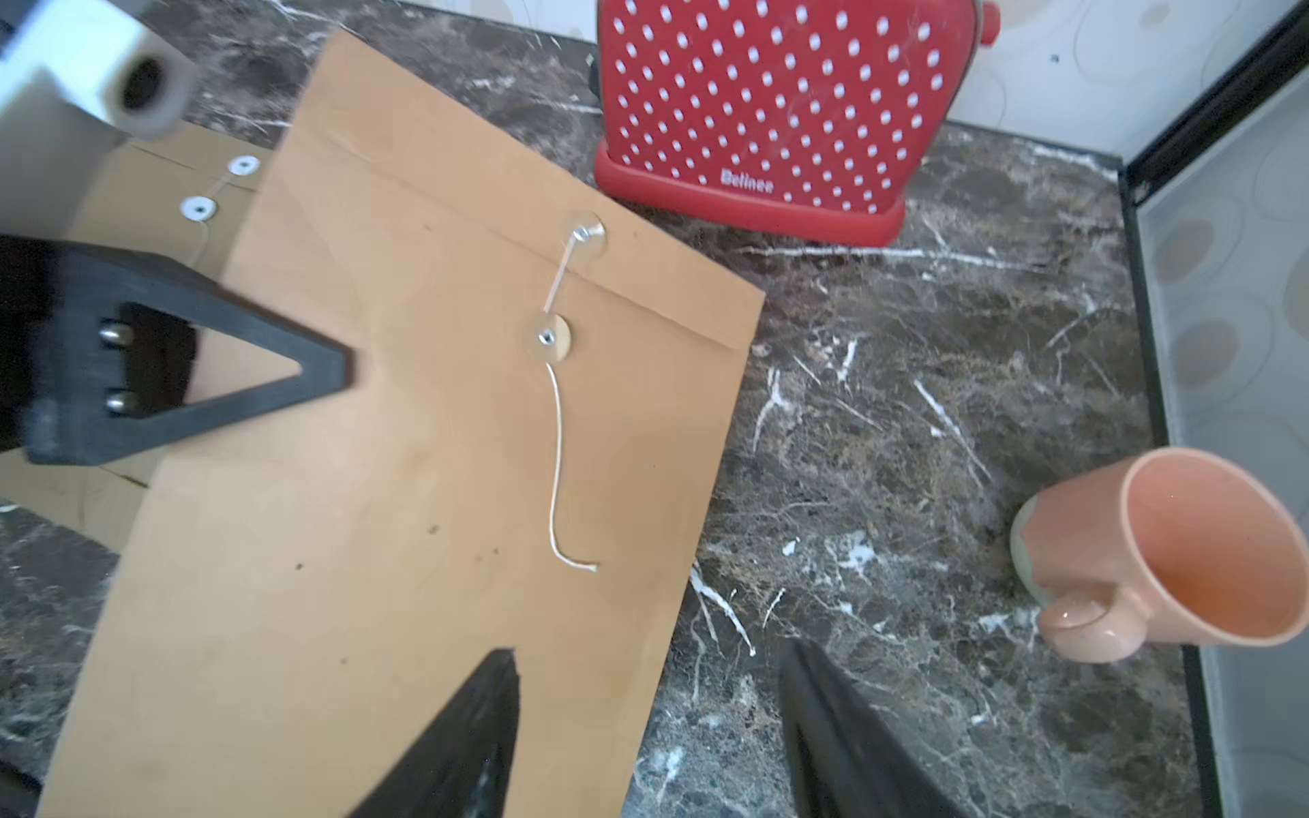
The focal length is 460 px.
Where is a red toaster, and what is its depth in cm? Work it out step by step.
Position in the image: (774, 106)
Opposite edges: (605, 123), (940, 123)
Apparent span = 940 - 605 = 335 px
True span ~ 24.2 cm
Distance = focal length * true span / apparent span = 460 * 24.2 / 335 = 33.2 cm
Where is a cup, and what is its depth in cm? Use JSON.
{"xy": [1156, 549], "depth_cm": 26.7}
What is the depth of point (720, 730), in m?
0.276
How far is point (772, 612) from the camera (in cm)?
30.1
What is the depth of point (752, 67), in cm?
30.4
